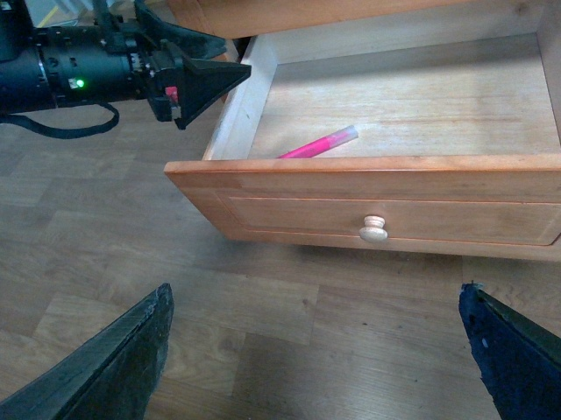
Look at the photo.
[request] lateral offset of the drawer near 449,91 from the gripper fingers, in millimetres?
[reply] Looks like 187 mm right.
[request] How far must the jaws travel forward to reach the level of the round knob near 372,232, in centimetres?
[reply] Close to 17.5 cm.
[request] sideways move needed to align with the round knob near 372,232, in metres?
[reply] That's 0.069 m right.
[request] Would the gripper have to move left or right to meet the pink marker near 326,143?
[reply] Confirmed: right.
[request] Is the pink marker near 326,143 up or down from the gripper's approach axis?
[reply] Move the gripper down.
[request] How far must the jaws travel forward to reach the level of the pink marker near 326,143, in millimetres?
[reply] 320 mm more.
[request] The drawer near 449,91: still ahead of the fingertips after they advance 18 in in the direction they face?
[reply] No
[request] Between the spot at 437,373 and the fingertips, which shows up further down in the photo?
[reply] The spot at 437,373 is further down in the photo.
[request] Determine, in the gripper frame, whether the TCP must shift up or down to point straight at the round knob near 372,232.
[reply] Move down.
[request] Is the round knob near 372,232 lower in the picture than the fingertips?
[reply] No.
